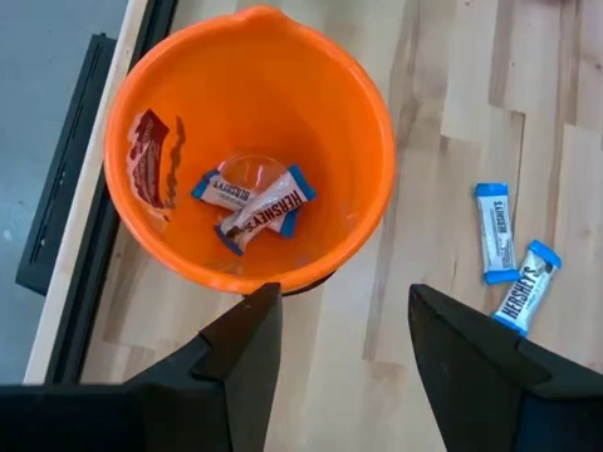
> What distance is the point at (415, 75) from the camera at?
Around 402 mm.
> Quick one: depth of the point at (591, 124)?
Around 416 mm.
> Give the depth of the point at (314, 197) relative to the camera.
Around 344 mm.
